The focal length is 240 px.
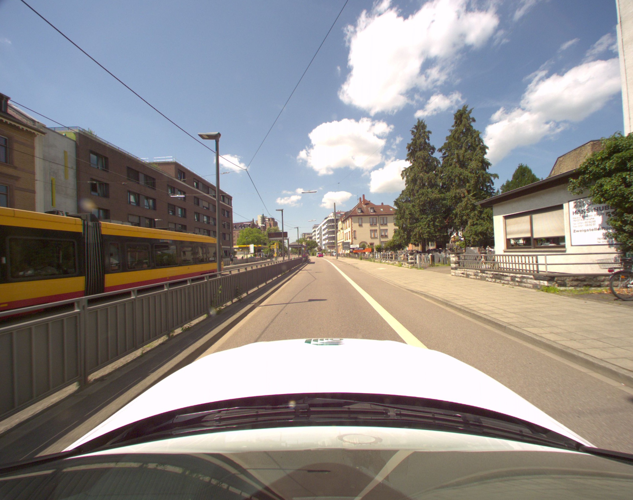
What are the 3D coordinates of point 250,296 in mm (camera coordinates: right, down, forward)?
(-2349, 1571, 7938)

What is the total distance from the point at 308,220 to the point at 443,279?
4279 centimetres

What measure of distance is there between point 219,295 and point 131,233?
8.19 metres

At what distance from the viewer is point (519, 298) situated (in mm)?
6205

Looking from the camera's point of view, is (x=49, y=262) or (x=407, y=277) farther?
(x=407, y=277)

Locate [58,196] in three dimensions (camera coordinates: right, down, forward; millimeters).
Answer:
(-23943, -4668, 21572)

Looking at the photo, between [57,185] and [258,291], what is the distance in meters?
26.1

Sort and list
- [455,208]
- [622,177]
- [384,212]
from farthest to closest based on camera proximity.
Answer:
[384,212] → [455,208] → [622,177]

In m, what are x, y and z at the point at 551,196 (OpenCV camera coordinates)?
(8.28, -1.84, 8.51)

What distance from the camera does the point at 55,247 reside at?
9.79 m

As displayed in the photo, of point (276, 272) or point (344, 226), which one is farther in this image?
point (344, 226)

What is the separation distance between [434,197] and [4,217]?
27173mm

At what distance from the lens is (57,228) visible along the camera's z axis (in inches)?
312

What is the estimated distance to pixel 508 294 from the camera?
6732 millimetres

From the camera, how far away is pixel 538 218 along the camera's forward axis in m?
9.15

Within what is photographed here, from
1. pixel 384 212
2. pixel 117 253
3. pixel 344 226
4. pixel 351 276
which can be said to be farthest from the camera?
pixel 344 226

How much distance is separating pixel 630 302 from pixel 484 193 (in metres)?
22.8

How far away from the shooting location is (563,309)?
5.05m

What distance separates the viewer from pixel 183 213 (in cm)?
4127

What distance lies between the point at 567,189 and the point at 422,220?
17651 millimetres

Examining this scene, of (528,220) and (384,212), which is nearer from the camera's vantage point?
(528,220)

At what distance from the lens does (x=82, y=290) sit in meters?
8.60

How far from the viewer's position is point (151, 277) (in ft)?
39.6
